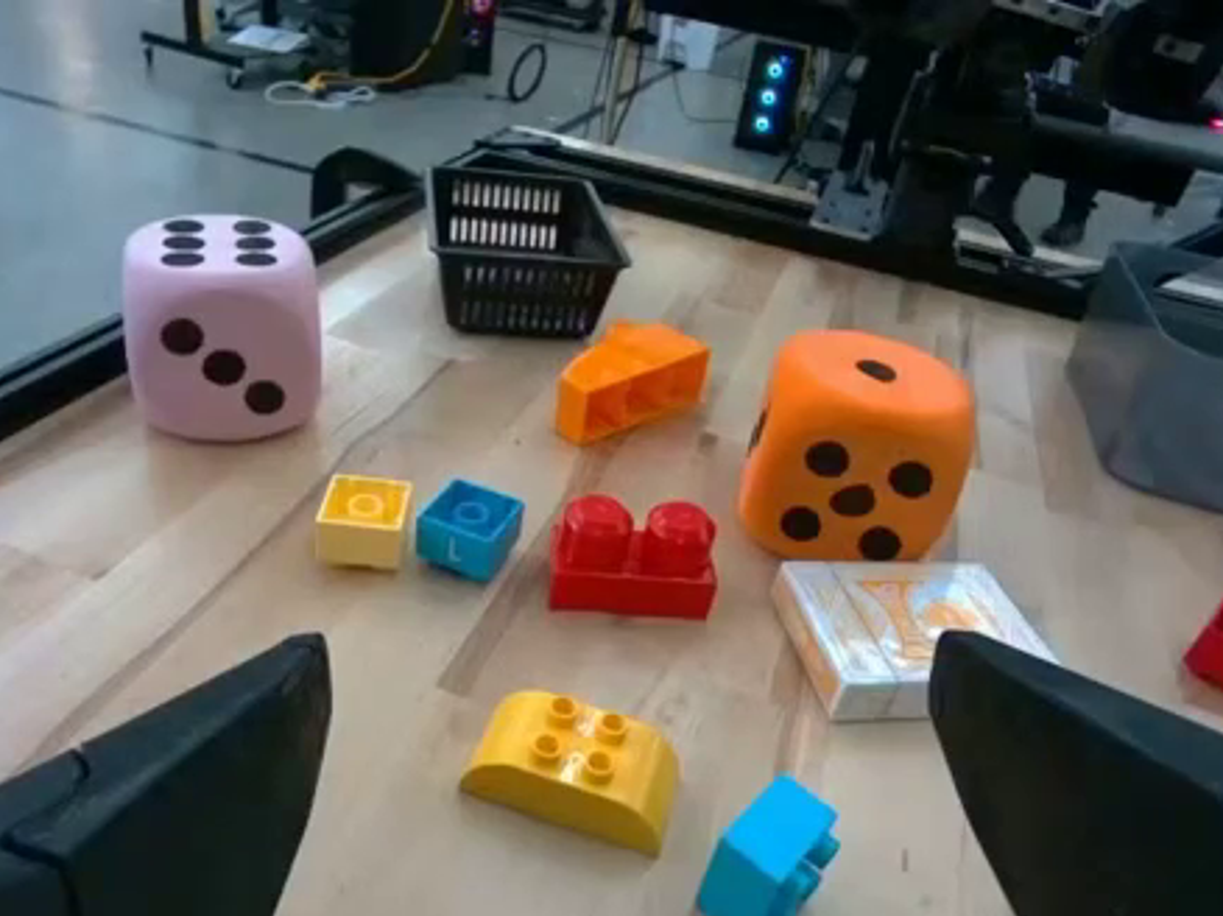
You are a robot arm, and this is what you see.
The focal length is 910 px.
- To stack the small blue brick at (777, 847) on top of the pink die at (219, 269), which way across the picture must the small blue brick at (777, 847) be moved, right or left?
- Left
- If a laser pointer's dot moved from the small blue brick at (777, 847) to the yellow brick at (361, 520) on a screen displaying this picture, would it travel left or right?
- Left
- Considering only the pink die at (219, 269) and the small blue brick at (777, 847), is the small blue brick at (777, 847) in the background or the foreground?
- The foreground
